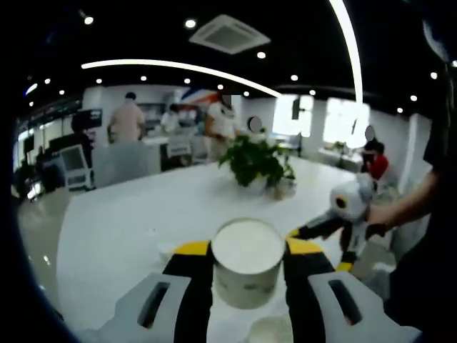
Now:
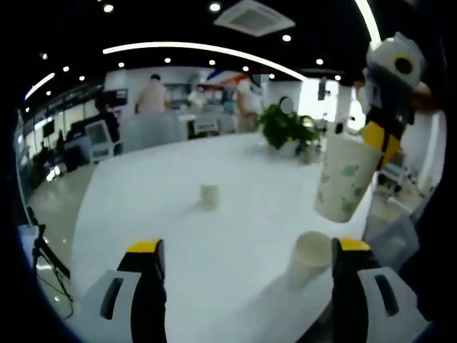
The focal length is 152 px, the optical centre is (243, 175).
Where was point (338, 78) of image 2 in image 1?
[313, 93]
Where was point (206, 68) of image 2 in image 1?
[181, 86]
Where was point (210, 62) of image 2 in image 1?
[185, 80]
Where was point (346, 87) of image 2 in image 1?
[321, 101]
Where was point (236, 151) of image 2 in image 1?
[203, 188]
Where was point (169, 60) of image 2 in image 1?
[145, 78]
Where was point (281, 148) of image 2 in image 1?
[250, 185]
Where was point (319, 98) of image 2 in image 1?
[293, 118]
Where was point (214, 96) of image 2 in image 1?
[188, 116]
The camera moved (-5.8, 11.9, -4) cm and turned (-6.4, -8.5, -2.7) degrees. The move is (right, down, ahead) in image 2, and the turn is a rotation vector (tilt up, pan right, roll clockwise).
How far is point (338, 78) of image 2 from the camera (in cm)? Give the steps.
Same point in image 1: (313, 93)
Lens distortion: too large to triangulate
Depth by eye ~ 356.5 cm
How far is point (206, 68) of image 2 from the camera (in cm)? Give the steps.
Same point in image 1: (181, 86)
Lens distortion: too large to triangulate
Depth by eye ~ 419.5 cm
